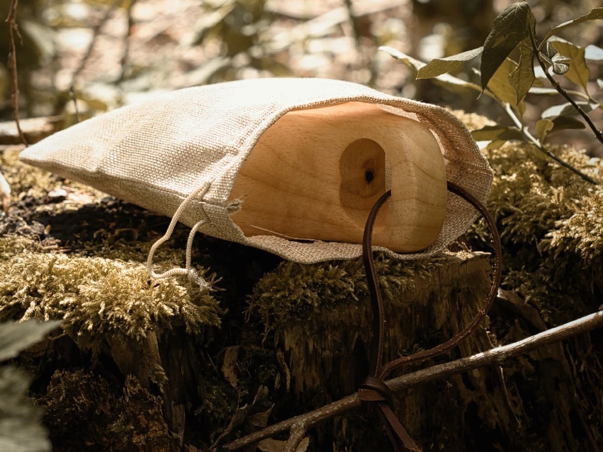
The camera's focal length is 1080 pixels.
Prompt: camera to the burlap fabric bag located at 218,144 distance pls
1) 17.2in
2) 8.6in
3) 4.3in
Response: 1)

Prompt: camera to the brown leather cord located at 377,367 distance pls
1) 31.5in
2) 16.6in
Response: 2)

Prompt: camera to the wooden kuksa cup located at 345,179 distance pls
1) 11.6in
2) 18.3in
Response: 2)

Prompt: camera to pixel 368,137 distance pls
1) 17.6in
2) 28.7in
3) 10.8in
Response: 1)

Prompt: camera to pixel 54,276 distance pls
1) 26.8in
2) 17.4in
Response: 2)

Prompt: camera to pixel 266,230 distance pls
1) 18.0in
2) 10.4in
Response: 1)

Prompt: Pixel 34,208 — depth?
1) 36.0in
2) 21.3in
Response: 2)

